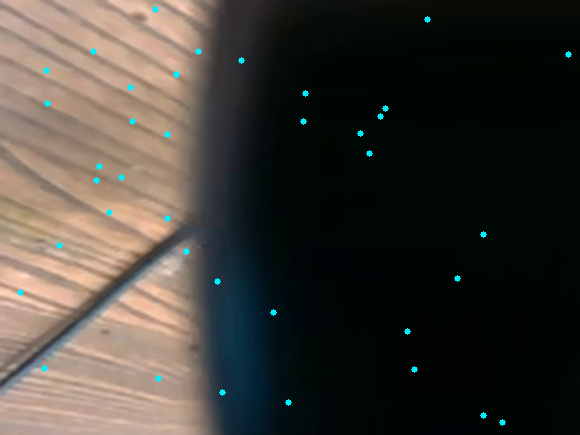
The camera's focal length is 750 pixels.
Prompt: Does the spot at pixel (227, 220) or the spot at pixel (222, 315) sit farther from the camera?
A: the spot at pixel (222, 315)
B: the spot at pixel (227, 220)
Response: A

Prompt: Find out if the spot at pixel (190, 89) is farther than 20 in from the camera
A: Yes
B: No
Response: B

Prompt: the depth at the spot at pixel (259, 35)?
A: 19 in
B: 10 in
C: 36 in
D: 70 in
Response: B

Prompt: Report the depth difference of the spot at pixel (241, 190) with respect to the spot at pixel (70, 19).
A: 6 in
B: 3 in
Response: B

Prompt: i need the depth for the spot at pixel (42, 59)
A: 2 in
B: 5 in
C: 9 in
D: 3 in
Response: C

